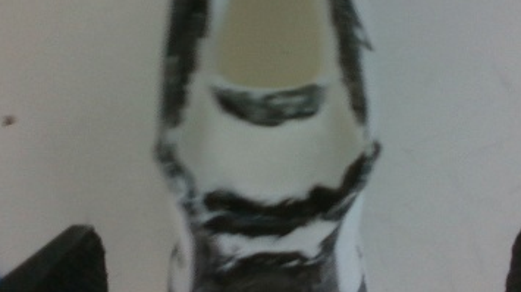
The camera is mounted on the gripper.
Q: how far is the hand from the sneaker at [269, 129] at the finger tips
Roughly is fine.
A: 3 cm
